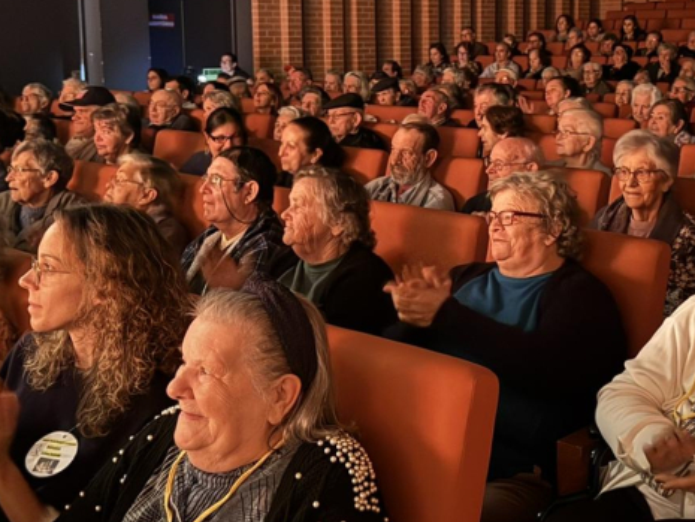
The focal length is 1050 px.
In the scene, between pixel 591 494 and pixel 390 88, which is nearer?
pixel 591 494

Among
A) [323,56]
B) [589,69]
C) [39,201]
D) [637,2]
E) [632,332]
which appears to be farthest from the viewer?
[637,2]

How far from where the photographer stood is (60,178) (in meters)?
4.05

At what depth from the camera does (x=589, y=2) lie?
1694 cm

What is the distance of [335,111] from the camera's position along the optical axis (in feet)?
18.1

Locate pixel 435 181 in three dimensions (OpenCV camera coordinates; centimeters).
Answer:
(36, -33, 431)

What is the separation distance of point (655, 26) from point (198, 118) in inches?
354

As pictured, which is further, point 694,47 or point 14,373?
point 694,47

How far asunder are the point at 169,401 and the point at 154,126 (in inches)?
200

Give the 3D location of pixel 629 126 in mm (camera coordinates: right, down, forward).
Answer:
(1574, -747, 5722)

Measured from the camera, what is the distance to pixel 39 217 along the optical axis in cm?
398

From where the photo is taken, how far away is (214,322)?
1.64m

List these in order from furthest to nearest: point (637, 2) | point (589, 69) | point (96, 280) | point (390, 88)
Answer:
point (637, 2), point (589, 69), point (390, 88), point (96, 280)

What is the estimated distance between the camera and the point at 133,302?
2092 millimetres

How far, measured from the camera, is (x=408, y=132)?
166 inches

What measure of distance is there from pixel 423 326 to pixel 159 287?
783 millimetres

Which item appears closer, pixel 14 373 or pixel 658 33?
pixel 14 373

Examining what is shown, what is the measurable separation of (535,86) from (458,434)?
8101mm

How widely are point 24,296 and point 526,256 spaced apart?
121 centimetres

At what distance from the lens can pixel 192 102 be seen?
27.6 feet

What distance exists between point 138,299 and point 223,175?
137 centimetres

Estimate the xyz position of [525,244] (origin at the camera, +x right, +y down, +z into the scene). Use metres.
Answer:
(0.44, -0.04, 2.60)

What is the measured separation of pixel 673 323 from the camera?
2.22 m
